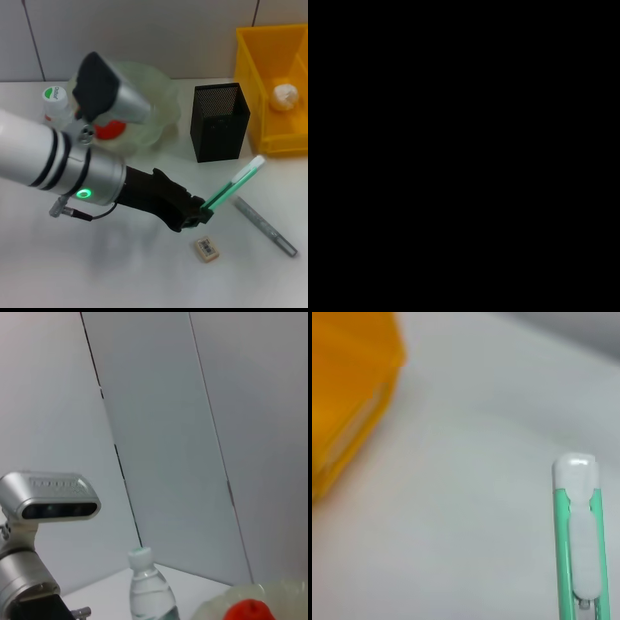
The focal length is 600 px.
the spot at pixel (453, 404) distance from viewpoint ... 49.3 cm
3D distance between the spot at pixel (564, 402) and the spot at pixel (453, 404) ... 11.1 cm
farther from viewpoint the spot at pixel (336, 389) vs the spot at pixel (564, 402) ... The spot at pixel (564, 402)
